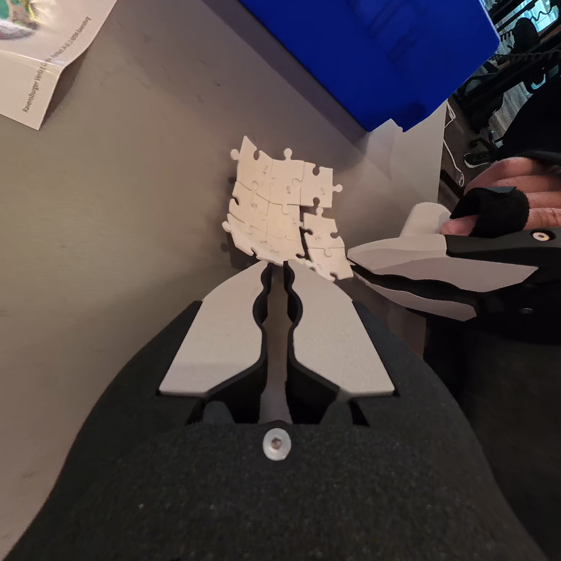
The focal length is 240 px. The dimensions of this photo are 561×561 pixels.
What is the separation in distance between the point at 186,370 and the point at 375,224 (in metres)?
0.212

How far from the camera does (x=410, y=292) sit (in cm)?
15.6

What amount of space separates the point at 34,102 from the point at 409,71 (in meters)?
0.236

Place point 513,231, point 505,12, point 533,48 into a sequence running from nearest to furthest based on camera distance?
1. point 513,231
2. point 533,48
3. point 505,12

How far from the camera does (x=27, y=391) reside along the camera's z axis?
0.093 metres

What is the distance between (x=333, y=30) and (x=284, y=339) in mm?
227

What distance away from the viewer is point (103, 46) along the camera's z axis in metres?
0.126

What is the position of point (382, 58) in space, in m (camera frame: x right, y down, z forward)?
(0.078, -0.168, 0.178)

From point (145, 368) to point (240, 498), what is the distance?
4.4 centimetres

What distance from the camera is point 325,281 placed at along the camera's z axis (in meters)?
0.106

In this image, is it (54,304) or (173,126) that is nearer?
(54,304)

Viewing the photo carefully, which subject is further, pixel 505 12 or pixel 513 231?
pixel 505 12

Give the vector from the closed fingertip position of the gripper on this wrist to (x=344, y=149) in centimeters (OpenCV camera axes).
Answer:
(6.1, -11.1, 7.4)

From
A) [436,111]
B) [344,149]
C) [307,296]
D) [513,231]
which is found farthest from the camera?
[436,111]

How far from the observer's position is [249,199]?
5.92 inches

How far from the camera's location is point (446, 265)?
13.1 centimetres

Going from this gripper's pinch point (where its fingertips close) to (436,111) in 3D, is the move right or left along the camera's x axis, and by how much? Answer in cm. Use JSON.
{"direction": "right", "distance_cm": 22.2}

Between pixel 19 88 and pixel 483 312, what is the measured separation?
272mm

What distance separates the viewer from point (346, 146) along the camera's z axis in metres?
0.220

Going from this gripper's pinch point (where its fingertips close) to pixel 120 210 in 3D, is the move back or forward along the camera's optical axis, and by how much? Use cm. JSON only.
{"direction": "back", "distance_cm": 2.4}

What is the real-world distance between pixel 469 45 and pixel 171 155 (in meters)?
0.206

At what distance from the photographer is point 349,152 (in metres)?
0.220

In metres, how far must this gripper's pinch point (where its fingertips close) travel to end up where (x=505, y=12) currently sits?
4.037

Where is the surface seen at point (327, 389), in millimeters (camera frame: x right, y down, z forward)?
(13, 30, 64)

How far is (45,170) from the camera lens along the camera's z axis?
0.106m

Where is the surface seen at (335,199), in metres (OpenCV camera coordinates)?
(0.047, -0.069, 0.201)

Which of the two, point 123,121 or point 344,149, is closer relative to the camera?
point 123,121
